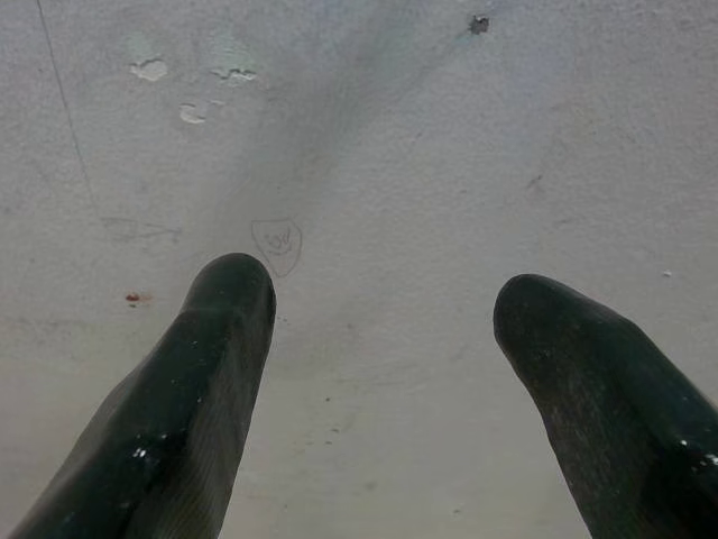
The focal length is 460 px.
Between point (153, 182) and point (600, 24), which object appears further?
point (153, 182)

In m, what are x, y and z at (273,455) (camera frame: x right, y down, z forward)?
(-0.077, 0.160, 0.389)

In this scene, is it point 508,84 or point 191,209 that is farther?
point 191,209

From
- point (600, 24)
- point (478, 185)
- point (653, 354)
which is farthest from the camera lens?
point (478, 185)

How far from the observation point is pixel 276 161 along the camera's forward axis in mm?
237

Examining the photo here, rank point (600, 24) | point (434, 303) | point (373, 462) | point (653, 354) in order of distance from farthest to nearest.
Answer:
point (373, 462)
point (434, 303)
point (600, 24)
point (653, 354)

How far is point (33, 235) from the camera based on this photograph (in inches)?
10.67

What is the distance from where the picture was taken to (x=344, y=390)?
1.113ft

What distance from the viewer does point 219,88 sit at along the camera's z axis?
217mm

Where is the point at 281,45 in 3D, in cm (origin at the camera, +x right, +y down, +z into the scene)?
(-3.7, -10.0, 20.5)

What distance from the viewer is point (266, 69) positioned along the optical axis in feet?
0.692

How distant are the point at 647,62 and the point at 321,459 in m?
0.356

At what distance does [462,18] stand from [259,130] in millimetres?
107

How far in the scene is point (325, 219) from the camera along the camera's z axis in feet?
0.843

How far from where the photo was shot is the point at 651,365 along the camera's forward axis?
0.221 ft

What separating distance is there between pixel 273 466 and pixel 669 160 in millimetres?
367

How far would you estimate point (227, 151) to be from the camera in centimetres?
23.5

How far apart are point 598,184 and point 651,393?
19.7cm

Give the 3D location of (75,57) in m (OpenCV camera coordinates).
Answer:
(-0.134, -0.098, 0.211)

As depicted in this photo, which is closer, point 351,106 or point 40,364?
point 351,106

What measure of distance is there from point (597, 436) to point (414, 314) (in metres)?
0.225

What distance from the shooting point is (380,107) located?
219mm

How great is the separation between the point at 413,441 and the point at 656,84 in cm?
29.3
